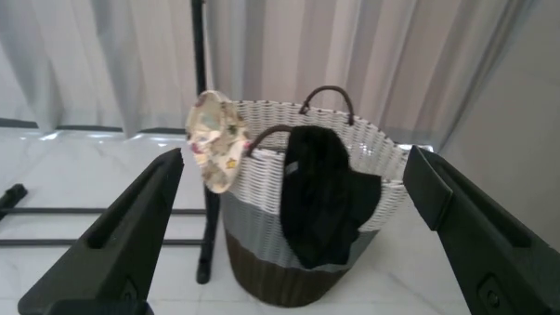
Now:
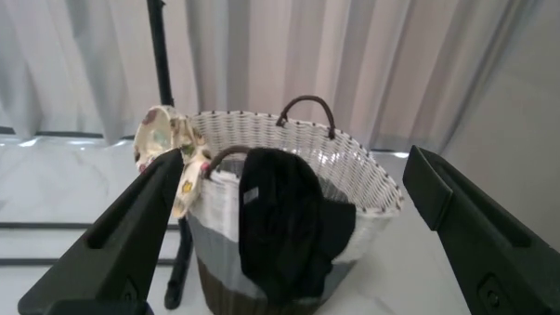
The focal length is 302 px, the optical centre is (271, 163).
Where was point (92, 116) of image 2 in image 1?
[111, 111]
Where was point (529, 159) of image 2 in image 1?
[527, 145]
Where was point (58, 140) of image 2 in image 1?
[78, 134]
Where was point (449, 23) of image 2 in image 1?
[452, 21]
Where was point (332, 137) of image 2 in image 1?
[351, 124]
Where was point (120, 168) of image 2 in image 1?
[139, 159]
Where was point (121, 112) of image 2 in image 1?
[139, 107]
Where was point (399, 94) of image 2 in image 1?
[404, 88]
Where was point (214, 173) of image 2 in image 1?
[256, 150]
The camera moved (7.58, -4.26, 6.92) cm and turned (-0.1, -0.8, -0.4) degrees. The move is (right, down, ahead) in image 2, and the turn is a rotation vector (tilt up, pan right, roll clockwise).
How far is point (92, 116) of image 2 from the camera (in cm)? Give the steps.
In image 1: (111, 111)
Lens distortion: small
Corrected for the turn = (111, 111) rotated by (0.1, 0.8, 0.4) degrees = (117, 110)
Shift in x = 117 - 92 = 25 px
Pixels from centre = 117 - 271 = -154 px
Depth = (focal length * move right - pixels from centre * move ahead) / shift = (302 * 7.58 - (-154) * 6.92) / 25 = (2289.16 - (-1065.68)) / 25 = 3354.84 / 25 = 134.2 cm
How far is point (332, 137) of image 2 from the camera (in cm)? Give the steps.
In image 1: (351, 124)
Lens distortion: small
Corrected for the turn = (351, 124) rotated by (0.1, 0.8, 0.4) degrees = (356, 124)
Shift in x = 356 - 332 = 24 px
Pixels from centre = 356 - 271 = 85 px
Depth = (focal length * move right - pixels from centre * move ahead) / shift = (302 * 7.58 - 85 * 6.92) / 24 = (2289.16 - 588.2) / 24 = 1700.96 / 24 = 70.9 cm
